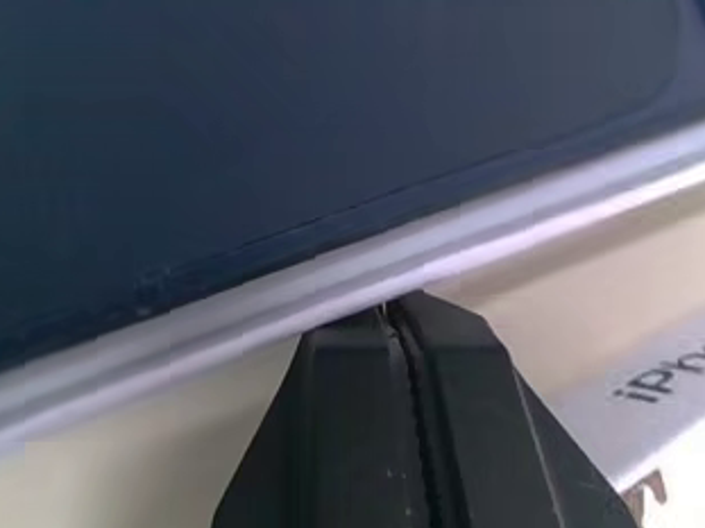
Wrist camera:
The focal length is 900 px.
The spot at pixel (608,399) lies at roughly 115 millimeters from the camera.
The spot at pixel (259,164) lies at a distance from the spot at pixel (137,146) of about 11 millimeters.
Of the spot at pixel (536,309) and the spot at pixel (338,220), the camera is closer to the spot at pixel (338,220).
The spot at pixel (638,44) appears at a camera distance of 102 millimeters.
distance from the spot at pixel (536,309) to the spot at pixel (338,220) is roughly 35 millimeters
The distance from the camera to the spot at pixel (474,5) is 88 millimeters.
The distance between the camera and the spot at pixel (259,164) comes out to 80 millimeters.
